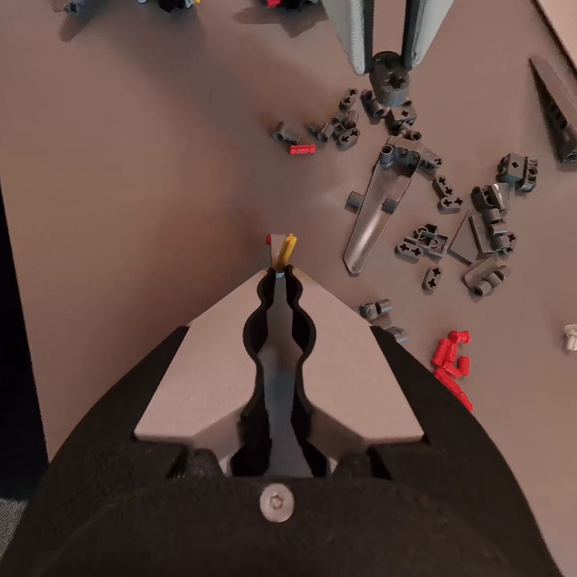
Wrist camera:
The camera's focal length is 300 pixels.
**Question:** How far is pixel x=188, y=50 from pixel x=89, y=416 in metres?
**Answer:** Roughly 0.223 m in a straight line.

**Question:** Can you tell how far pixel x=398, y=372 is from the camera in metres?
**Answer:** It's about 0.079 m away.

**Question:** Can you tell how far pixel x=188, y=50 is from the camera in metres?
**Answer:** About 0.194 m from the camera.

